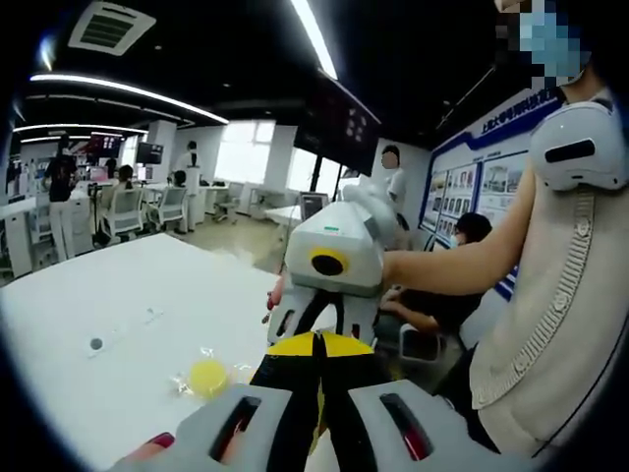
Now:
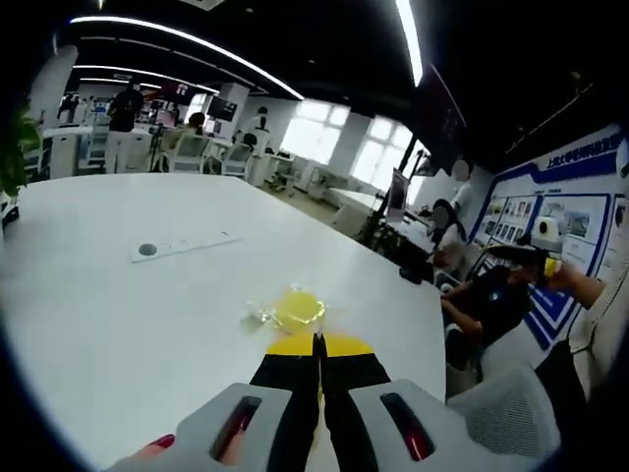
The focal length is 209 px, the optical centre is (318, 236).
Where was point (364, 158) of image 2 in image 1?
[296, 168]
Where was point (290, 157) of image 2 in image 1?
[225, 185]
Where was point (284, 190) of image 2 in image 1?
[226, 219]
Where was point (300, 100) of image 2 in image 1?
[225, 124]
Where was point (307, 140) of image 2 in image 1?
[238, 163]
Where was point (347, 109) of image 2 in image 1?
[272, 123]
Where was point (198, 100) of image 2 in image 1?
[130, 144]
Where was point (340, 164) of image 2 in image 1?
[275, 180]
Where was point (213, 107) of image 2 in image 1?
[141, 153]
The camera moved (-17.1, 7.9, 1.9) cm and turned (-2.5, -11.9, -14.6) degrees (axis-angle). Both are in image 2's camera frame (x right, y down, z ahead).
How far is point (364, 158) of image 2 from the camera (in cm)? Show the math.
Match in image 1: (296, 168)
Lens distortion: small
Without the rotation = (296, 168) rotated by (2.5, 11.9, 14.6) degrees = (359, 159)
Parallax in x = 359 - 364 = -5 px, too small to triangulate
Estimated depth: about 476.5 cm
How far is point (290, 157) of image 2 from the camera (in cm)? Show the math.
Match in image 1: (225, 185)
Lens distortion: too large to triangulate
Estimated depth: about 479.0 cm
